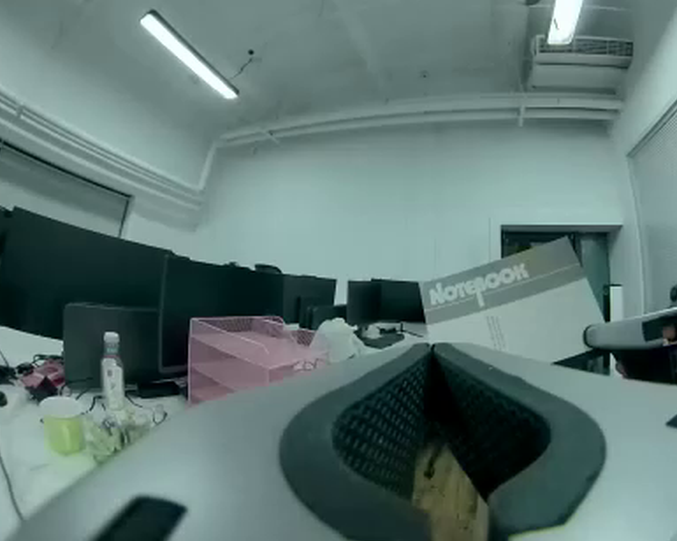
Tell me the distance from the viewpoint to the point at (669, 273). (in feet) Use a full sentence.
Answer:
The distance from the camera to the point at (669, 273) is 3.1 feet.
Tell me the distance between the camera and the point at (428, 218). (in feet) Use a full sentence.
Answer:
The depth of the point at (428, 218) is 8.0 feet.
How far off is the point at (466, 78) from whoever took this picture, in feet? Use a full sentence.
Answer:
The camera depth at the point at (466, 78) is 7.0 feet.
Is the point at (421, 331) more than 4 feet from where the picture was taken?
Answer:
Yes
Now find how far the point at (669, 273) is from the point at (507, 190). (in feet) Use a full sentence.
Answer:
The distance from the point at (507, 190) to the point at (669, 273) is 5.2 feet.
